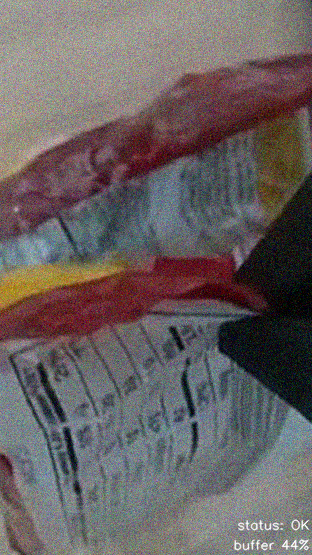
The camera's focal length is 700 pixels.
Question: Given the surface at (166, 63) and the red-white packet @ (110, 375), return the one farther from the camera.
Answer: I'd go with the surface at (166, 63).

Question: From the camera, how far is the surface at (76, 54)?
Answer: Somewhere near 28 cm.

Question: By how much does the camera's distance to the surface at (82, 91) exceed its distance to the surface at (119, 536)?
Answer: The surface at (82, 91) is farther by 4 cm.

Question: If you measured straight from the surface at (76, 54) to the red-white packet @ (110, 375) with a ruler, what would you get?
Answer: My estimate is 19 cm.

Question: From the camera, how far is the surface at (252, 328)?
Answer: 9 cm.

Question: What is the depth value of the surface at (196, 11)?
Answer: The depth is 29 cm.

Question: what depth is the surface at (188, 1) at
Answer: Roughly 29 cm from the viewpoint.

